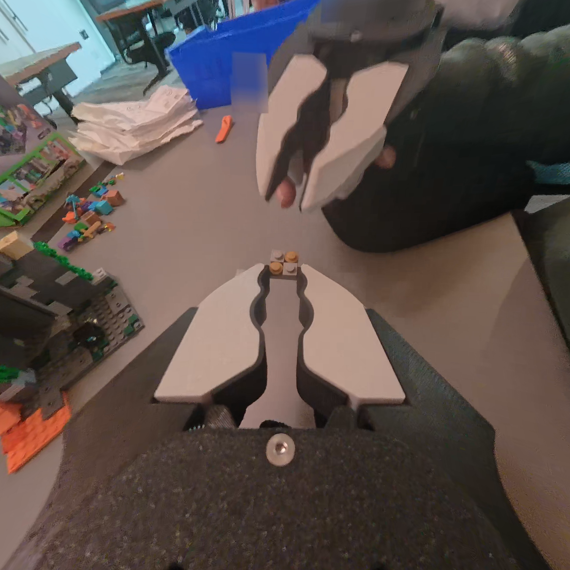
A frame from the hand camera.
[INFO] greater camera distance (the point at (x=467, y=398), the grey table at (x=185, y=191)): The grey table at (x=185, y=191)
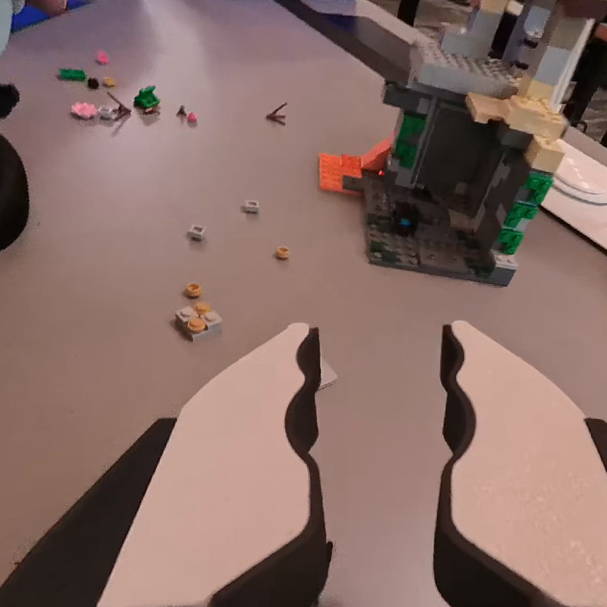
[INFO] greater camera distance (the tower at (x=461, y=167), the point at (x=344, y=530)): The tower at (x=461, y=167)
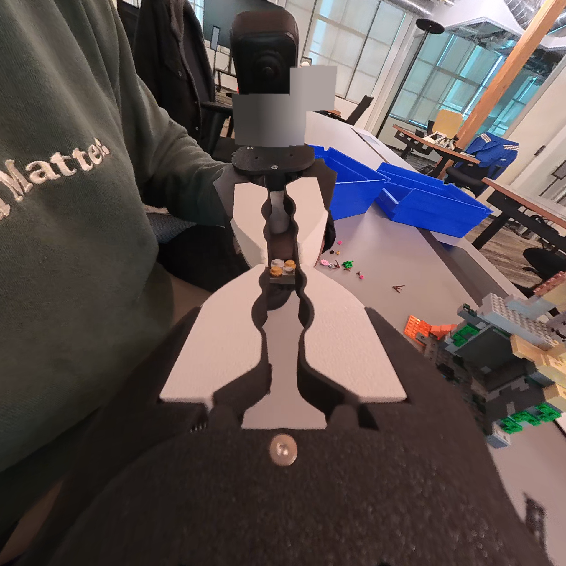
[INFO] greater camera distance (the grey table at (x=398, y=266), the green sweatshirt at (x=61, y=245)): The grey table
